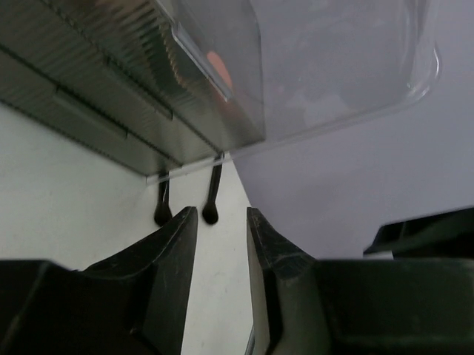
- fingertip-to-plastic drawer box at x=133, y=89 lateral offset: 0.068 metres left
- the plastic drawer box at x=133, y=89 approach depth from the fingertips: 0.107 metres
